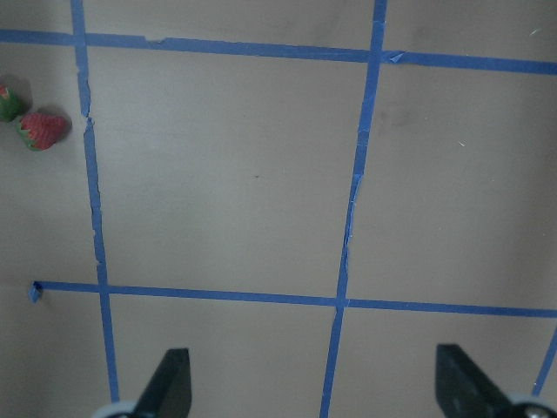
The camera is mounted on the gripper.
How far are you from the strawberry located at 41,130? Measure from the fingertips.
Approximately 30.4cm.
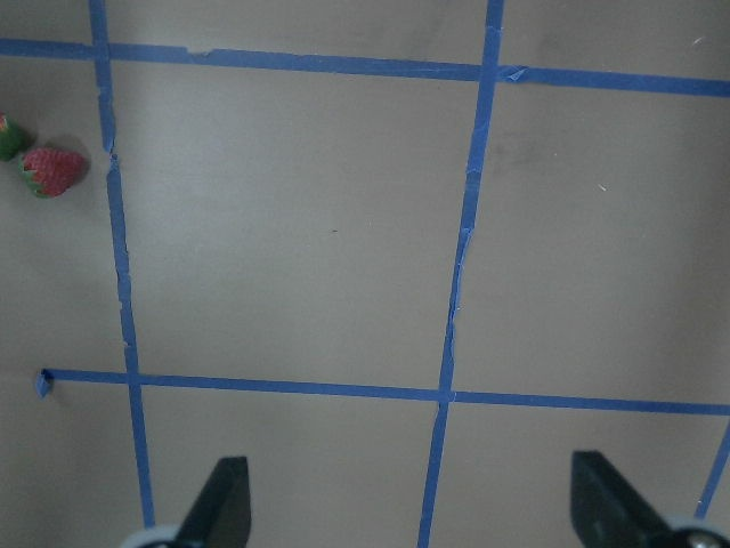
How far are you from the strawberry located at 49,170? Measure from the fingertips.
Approximately 30.5cm.
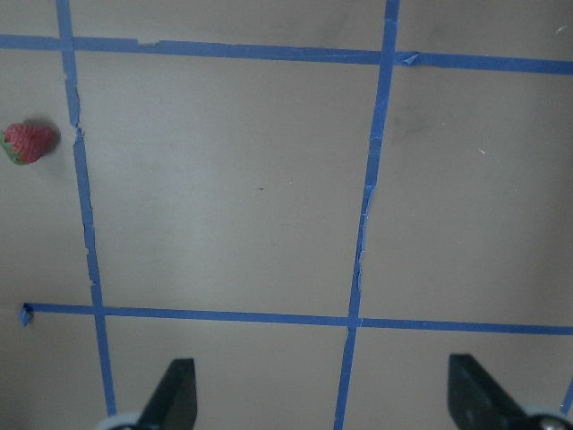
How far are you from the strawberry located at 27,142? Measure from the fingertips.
Approximately 29.0cm.
